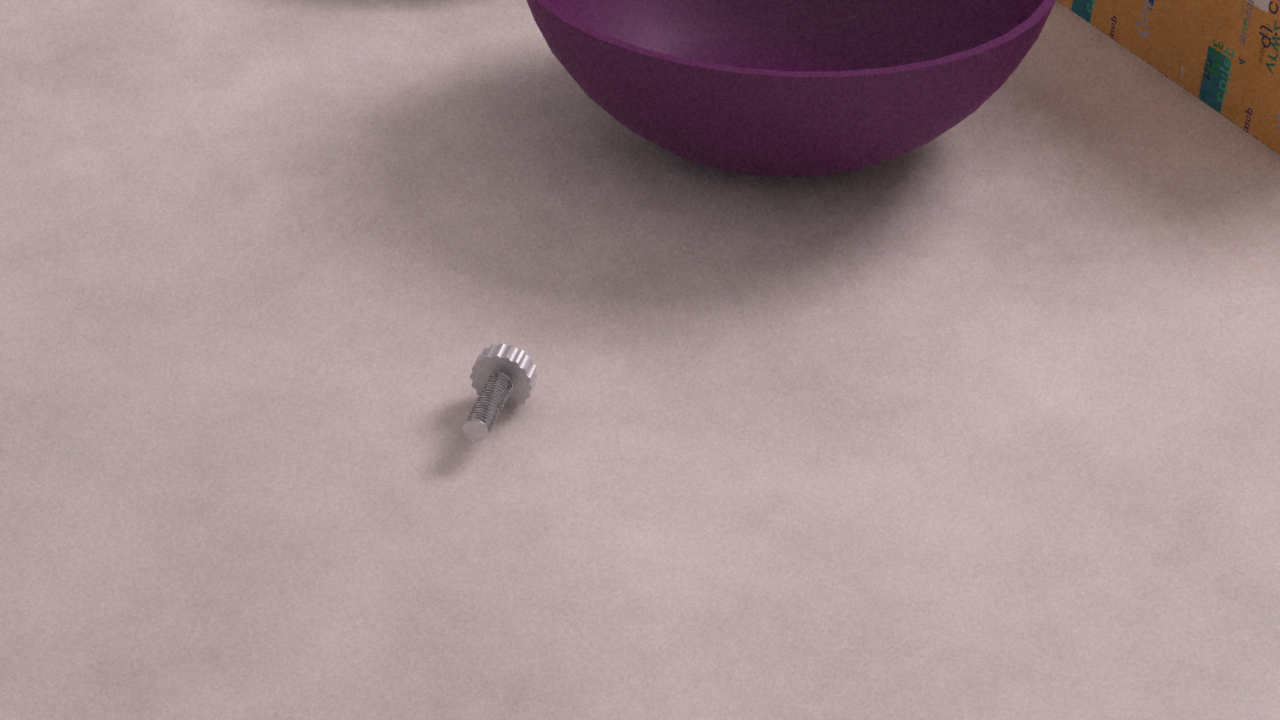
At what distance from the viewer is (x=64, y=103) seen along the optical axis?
563mm

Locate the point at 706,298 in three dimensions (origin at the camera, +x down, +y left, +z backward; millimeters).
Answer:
(-15, -16, -483)

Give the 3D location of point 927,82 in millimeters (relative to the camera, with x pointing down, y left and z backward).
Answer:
(-68, -71, -482)

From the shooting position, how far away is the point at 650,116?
1.640ft

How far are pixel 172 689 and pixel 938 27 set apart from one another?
313 mm

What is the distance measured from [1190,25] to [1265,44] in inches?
1.29

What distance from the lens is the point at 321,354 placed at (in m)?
0.46

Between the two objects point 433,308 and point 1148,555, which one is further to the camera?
point 433,308

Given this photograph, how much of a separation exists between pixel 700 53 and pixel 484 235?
0.375 feet

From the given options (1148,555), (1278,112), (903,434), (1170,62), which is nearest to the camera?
(1148,555)

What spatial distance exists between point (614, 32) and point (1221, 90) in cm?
17.6

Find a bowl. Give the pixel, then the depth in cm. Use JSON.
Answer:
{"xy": [790, 103], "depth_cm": 47.8}

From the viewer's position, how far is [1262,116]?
55.1cm

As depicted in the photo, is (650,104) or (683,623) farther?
(650,104)

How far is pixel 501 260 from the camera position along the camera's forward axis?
1.627ft

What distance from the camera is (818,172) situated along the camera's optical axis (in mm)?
516

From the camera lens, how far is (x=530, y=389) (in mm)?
439

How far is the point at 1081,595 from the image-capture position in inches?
15.51
